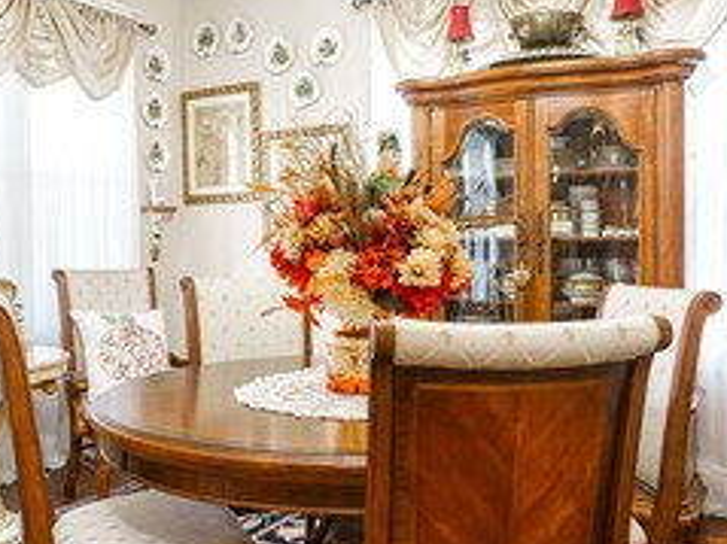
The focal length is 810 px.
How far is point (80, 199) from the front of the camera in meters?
4.05

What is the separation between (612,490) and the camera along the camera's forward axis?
1.36 meters

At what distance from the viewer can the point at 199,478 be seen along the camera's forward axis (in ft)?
5.28

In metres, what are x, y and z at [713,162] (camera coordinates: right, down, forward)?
(1.44, -0.46, 3.38)

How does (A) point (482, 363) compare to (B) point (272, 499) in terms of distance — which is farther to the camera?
(B) point (272, 499)

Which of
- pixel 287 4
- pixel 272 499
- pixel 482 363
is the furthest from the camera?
pixel 287 4

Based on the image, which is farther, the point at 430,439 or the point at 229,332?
the point at 229,332

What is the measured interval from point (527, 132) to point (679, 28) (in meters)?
0.74

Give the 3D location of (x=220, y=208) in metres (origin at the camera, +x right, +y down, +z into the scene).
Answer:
(-0.82, -0.37, 4.53)

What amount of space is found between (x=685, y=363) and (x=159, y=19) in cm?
364

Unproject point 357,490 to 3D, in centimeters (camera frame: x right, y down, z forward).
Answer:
(-2, 40, 153)

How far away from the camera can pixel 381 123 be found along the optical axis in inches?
158

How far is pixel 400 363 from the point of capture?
1.14 m

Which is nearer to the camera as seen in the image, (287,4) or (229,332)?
(229,332)

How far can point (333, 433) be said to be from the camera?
5.65ft

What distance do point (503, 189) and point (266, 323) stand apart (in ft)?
3.85

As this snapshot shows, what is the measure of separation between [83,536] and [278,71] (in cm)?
299

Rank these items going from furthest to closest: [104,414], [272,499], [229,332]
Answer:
[229,332] → [104,414] → [272,499]

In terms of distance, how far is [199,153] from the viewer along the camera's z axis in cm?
458

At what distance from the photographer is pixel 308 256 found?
6.67 feet

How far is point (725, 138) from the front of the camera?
335 cm

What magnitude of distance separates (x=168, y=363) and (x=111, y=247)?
0.98m

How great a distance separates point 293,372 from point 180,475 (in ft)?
2.83
